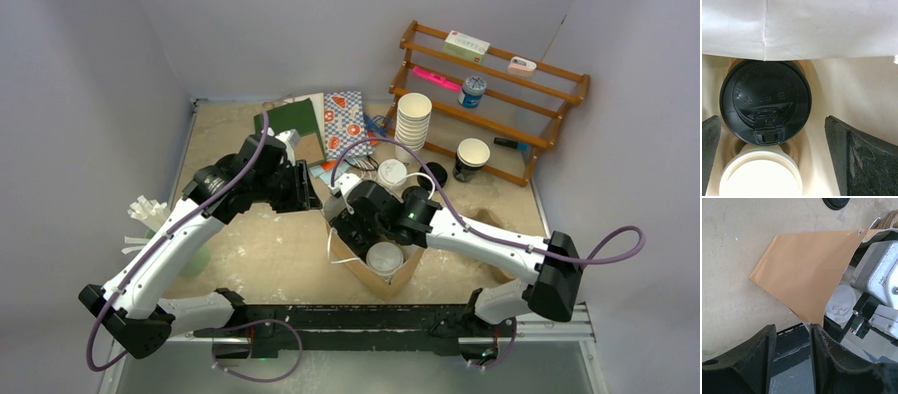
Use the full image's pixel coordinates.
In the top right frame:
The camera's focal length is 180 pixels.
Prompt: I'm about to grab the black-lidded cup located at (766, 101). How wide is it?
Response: about 83 millimetres

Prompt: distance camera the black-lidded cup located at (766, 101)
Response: about 158 millimetres

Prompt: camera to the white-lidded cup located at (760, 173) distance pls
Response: about 178 millimetres

